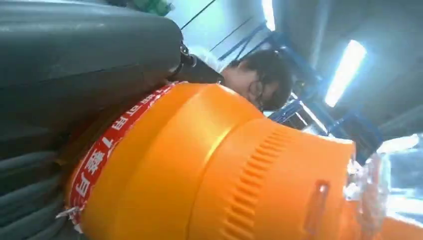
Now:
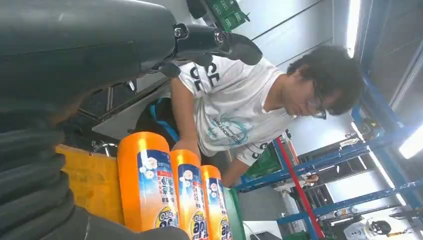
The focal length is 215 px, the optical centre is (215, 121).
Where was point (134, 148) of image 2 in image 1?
moved
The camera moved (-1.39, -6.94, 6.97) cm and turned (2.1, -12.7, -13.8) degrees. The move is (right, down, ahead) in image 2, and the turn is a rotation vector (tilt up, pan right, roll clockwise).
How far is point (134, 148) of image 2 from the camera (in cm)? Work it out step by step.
In image 1: it moved, so can't triangulate
Estimated depth ≈ 34.9 cm
